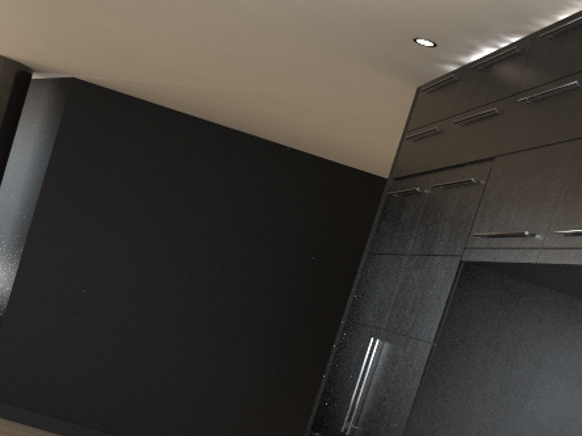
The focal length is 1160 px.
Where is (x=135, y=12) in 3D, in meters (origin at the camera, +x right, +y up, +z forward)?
(-0.82, 1.06, 6.26)

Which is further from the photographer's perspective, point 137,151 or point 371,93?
point 137,151

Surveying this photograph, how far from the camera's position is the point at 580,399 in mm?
4532

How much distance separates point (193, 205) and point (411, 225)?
14.0ft

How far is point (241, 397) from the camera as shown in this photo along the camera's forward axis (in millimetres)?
9350

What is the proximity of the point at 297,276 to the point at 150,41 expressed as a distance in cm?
307

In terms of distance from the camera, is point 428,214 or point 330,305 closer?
point 428,214

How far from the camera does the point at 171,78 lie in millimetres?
7937

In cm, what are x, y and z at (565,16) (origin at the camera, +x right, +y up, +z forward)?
(94, 68, 433)

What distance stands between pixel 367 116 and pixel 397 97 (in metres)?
0.78

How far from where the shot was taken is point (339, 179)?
9535 millimetres

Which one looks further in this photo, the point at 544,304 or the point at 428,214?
the point at 428,214

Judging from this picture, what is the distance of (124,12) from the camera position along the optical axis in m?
6.34

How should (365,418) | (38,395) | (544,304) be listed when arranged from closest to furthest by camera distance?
(544,304), (365,418), (38,395)

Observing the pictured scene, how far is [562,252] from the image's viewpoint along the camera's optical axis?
3.58 m

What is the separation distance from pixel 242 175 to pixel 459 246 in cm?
499

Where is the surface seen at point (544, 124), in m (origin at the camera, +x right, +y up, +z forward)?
(0.84, 0.30, 4.12)

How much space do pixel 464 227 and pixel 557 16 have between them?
31.5 inches

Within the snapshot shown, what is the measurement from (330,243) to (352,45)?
13.2 feet

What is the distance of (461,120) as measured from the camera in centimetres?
499

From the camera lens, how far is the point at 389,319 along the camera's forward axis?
5.09 meters

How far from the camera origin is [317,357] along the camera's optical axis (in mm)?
9469

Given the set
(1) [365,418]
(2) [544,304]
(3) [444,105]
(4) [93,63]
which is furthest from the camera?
(4) [93,63]
